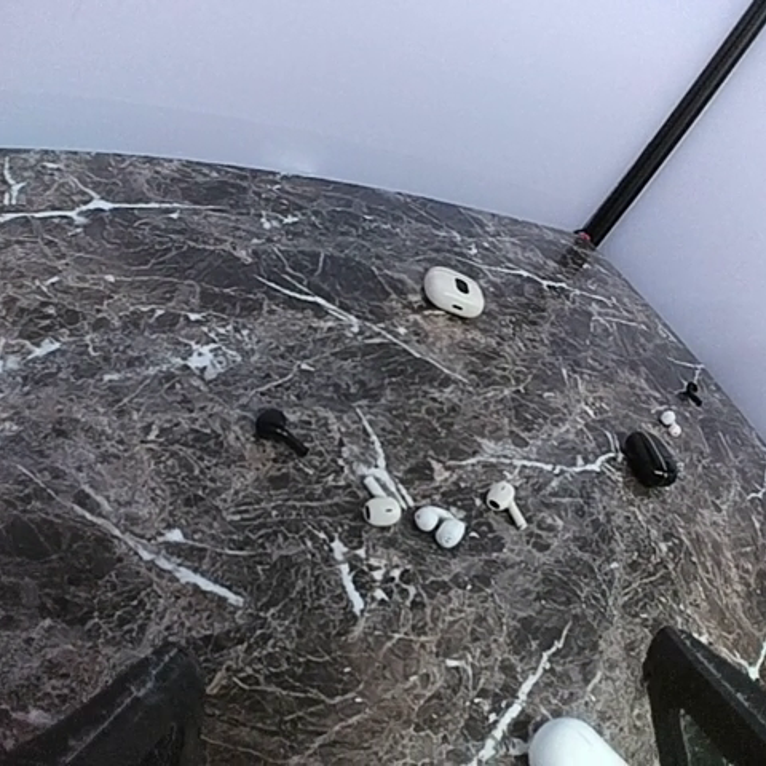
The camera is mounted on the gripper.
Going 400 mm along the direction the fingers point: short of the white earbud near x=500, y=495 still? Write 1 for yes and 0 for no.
0

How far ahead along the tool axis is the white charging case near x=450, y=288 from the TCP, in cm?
~37.5 cm

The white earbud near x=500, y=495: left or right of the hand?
right

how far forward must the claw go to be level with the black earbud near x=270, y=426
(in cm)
~17.6 cm

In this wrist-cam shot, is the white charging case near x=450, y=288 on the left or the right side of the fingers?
right

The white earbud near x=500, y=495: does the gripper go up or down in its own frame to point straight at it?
down

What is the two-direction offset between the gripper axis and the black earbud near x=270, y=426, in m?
0.076 m to the left, 0.042 m down

